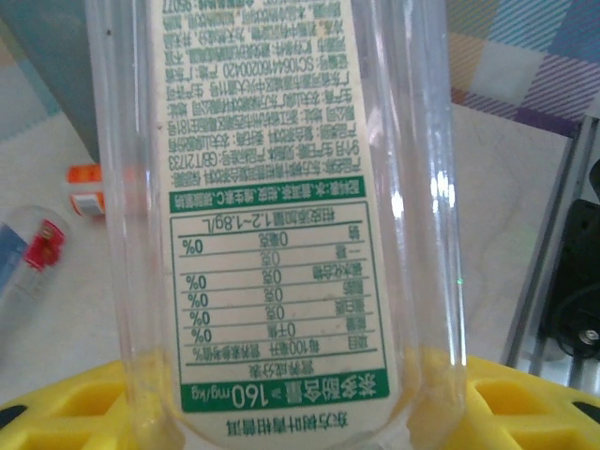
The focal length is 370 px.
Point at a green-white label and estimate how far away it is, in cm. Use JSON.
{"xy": [279, 323], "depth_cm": 6.4}
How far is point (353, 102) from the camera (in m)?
0.070
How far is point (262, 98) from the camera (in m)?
0.069
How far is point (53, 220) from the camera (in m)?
0.383
